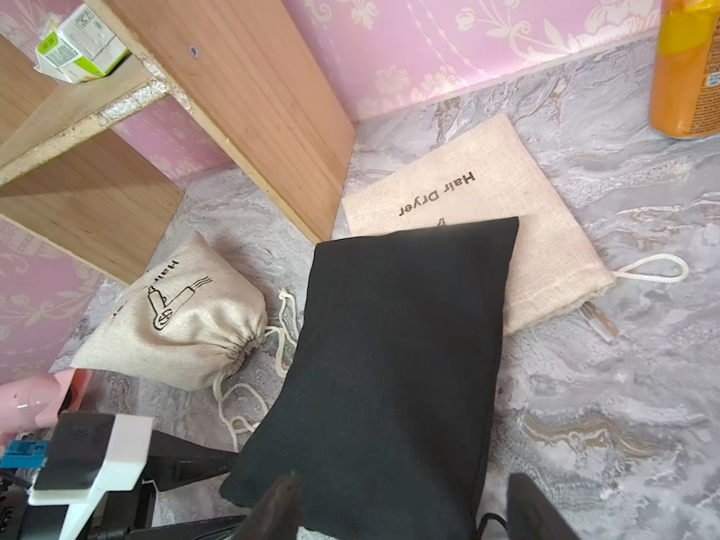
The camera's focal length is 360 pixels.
Prompt: A scanner reads this picture one horizontal line at a time, beginning with the top line. Which of the black drawstring pouch near 377,423 or the beige pouch near 479,180 does it reach first?
Response: the beige pouch

Prompt: Does the black drawstring pouch near 377,423 fail to be farther from the lens than the beige pouch near 479,180?
Response: yes

Prompt: Switching sharp focus from the beige pouch near 479,180 to the black drawstring pouch near 377,423, should the focus distance move farther or nearer?
Response: nearer

